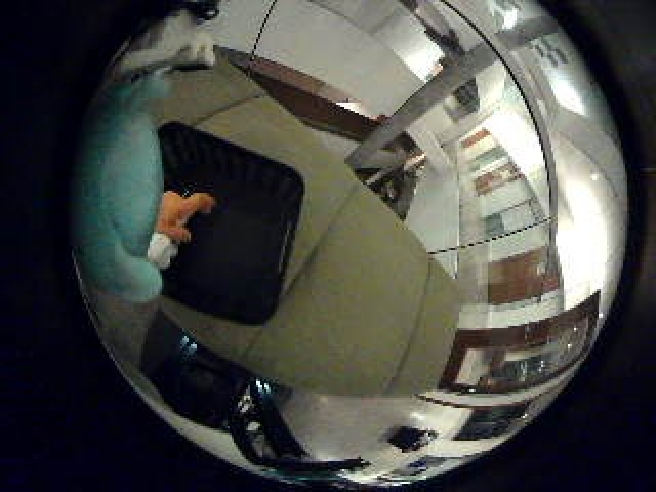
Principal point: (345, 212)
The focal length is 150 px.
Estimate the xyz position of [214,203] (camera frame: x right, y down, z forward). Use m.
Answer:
(-0.324, -0.013, 0.299)

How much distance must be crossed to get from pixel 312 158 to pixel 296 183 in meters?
0.244

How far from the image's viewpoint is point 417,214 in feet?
12.796

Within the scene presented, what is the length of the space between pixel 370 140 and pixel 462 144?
12.007 feet

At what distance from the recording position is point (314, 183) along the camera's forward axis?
1.642 feet

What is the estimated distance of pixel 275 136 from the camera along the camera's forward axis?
470 mm

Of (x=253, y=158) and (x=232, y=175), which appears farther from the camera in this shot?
(x=232, y=175)

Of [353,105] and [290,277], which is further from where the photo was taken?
[353,105]

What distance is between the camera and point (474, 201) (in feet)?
9.001

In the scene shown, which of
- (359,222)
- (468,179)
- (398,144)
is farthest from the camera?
(398,144)

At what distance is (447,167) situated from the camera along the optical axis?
179.17 inches

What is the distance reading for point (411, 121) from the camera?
3840mm

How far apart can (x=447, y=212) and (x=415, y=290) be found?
3223mm

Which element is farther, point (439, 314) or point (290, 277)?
point (439, 314)

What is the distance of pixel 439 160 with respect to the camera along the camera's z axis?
4.558 meters

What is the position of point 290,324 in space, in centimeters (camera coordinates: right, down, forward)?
(-14.4, 29.3, 31.5)

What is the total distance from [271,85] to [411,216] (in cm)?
525.7

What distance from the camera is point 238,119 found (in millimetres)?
404

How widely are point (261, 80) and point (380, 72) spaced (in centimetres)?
304.2

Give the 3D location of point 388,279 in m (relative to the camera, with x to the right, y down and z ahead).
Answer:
(0.160, 0.269, 0.542)

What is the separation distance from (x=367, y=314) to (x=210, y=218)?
53.7 centimetres

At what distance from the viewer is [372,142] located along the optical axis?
16.037 feet

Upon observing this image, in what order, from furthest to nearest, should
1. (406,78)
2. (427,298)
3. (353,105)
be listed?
(353,105), (406,78), (427,298)
